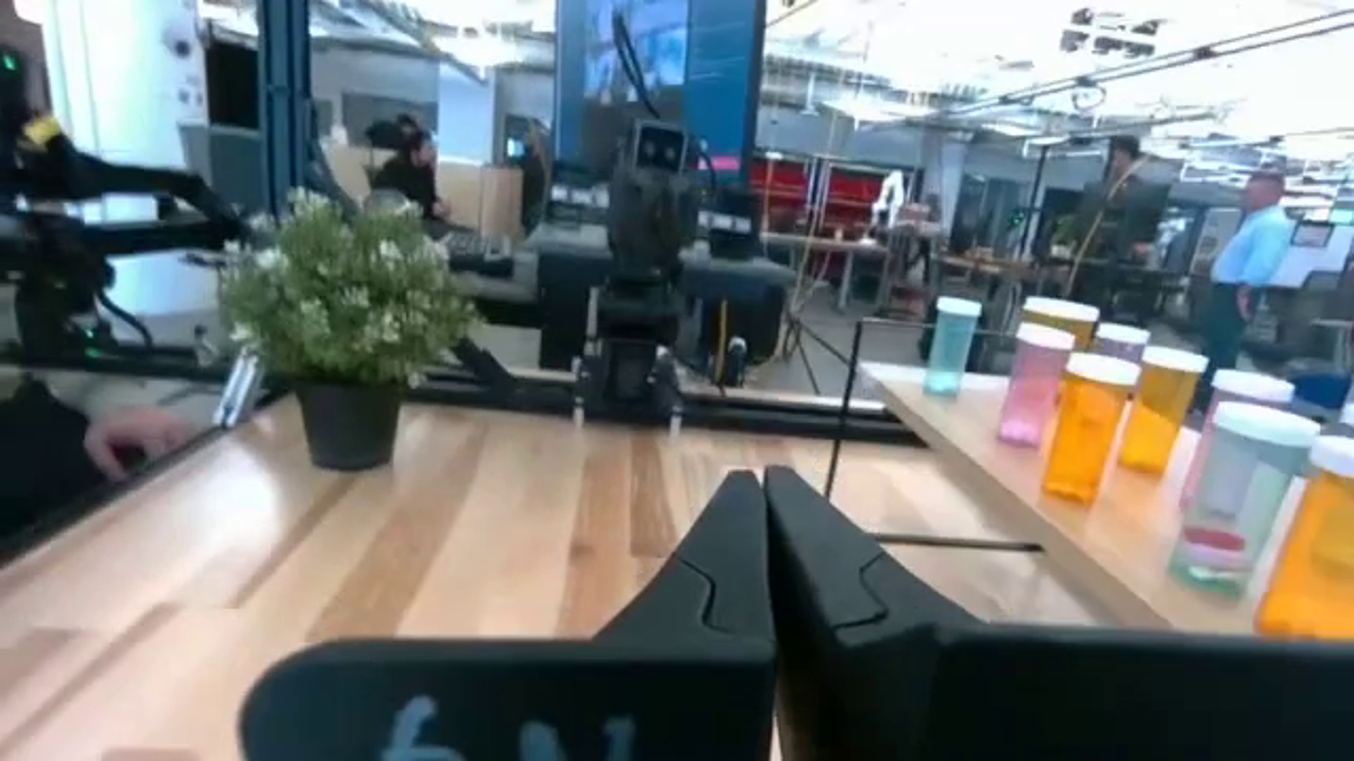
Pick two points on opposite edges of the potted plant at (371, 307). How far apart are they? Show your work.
Real size: about 15.4 cm
Opposite edges: (273, 371), (446, 260)
Apparent size = sqrt((446 - 273)^2 + (371 - 260)^2) = 206 px
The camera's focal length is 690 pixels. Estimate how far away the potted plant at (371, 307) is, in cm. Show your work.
Distance = focal length * real size / apparent size = 690 * 15.4 / 206 = 51.6 cm
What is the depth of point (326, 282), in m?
0.498
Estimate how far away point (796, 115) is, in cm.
448.6
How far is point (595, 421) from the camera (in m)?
0.757
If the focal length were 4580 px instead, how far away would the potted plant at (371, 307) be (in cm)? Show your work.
Distance = focal length * real size / apparent size = 4580 * 15.4 / 206 = 342.4 cm
